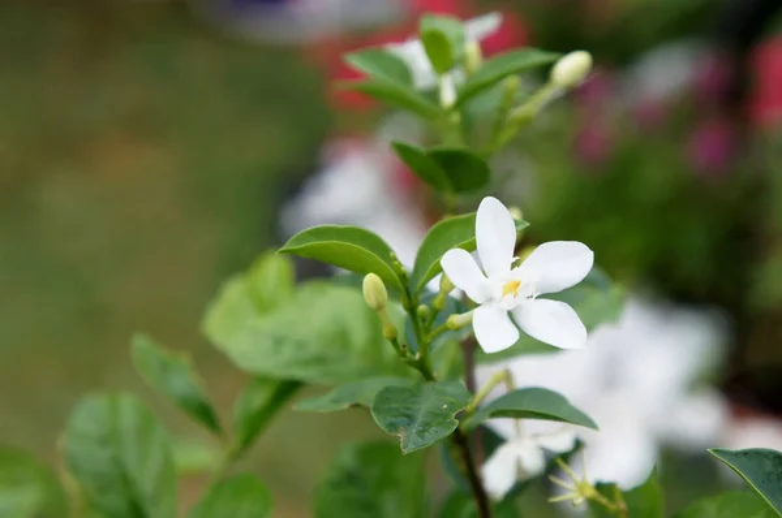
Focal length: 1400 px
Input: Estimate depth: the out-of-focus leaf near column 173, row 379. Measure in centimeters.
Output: 41.1 centimeters
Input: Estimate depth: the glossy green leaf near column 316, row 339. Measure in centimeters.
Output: 40.1 centimeters
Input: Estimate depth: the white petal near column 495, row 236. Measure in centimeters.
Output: 32.6 centimeters
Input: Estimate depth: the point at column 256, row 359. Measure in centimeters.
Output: 39.7 centimeters
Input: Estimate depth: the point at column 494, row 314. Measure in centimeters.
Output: 33.0 centimeters
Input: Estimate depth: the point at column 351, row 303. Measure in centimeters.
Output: 41.2 centimeters
